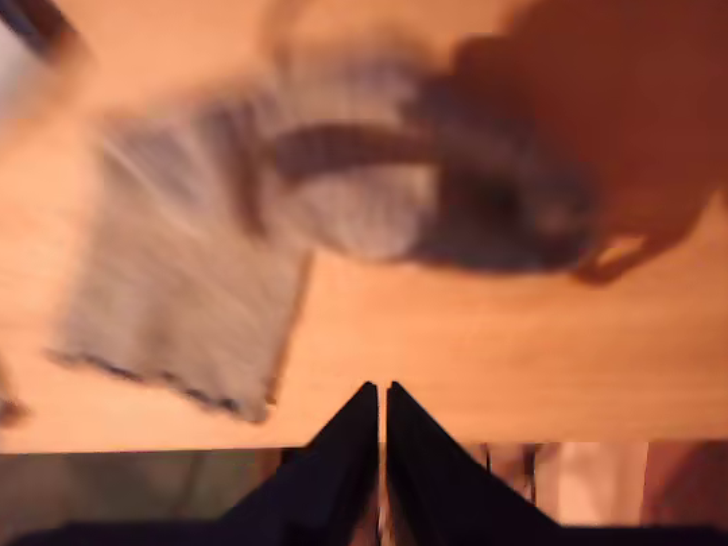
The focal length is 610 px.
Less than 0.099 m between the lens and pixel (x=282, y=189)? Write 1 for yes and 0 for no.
0
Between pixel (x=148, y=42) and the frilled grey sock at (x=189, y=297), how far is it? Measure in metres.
Around 0.090 m
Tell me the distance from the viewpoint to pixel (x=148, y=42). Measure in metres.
Around 0.207 m
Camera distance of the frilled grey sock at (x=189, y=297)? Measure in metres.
Around 0.229 m
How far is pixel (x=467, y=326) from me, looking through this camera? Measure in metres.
Around 0.237 m
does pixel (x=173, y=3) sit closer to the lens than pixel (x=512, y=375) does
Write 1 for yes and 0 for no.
1
